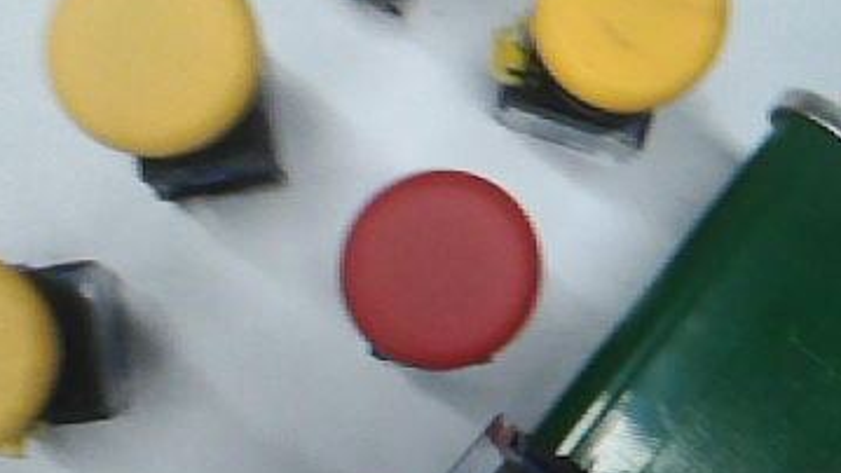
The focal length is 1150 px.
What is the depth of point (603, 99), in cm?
21.9
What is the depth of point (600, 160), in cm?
29.2
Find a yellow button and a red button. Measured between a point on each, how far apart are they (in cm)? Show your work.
Yellow button: pixel (155, 55), depth ≈ 20.8 cm
Red button: pixel (441, 251), depth ≈ 21.3 cm
Offset across the image ≈ 6.2 cm
Depth offset = 21.3 - 20.8 = 0.5 cm
Total distance = √(offset across the image² + depth offset²) = √(6.2² + 0.5²) = 6.2 cm
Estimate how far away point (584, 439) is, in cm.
22.4
